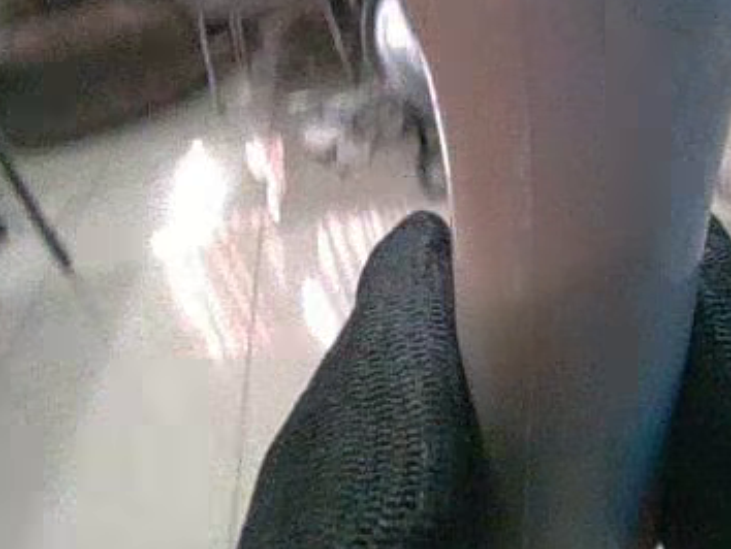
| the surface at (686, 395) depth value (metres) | 0.068 |
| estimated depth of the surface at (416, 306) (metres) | 0.071 |
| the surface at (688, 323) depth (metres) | 0.063 |
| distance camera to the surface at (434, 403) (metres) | 0.064 |
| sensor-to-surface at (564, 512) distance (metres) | 0.071 |
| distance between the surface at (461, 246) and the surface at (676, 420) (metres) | 0.024 |
